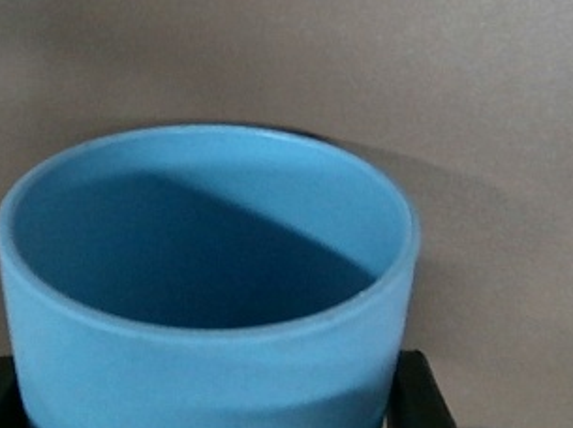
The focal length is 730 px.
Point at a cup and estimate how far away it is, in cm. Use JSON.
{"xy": [207, 278], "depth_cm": 16.9}
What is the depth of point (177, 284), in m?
0.168
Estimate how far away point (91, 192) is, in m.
0.152
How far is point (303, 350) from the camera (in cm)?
11.0
